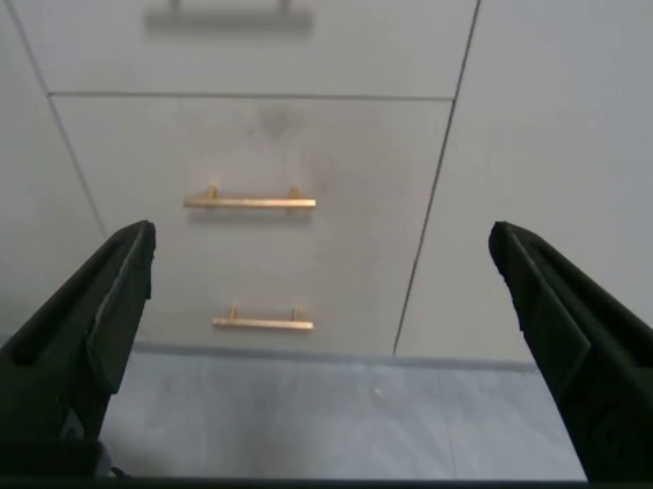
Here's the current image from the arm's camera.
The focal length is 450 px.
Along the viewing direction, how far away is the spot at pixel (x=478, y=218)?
60.0 centimeters

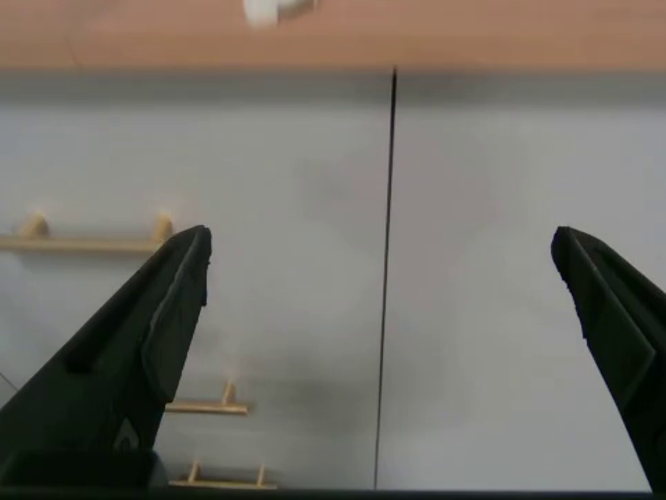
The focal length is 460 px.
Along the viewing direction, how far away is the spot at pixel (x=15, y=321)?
43.8 centimeters

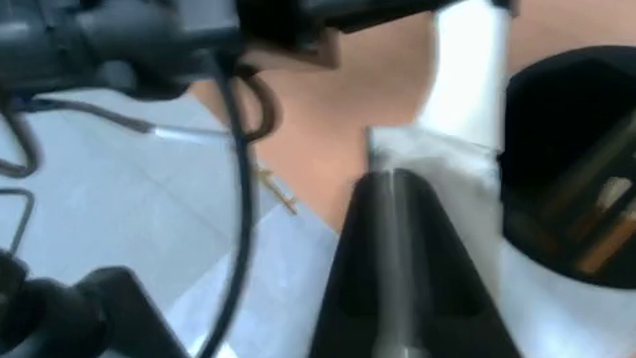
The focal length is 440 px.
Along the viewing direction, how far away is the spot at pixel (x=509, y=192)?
21.4 centimeters

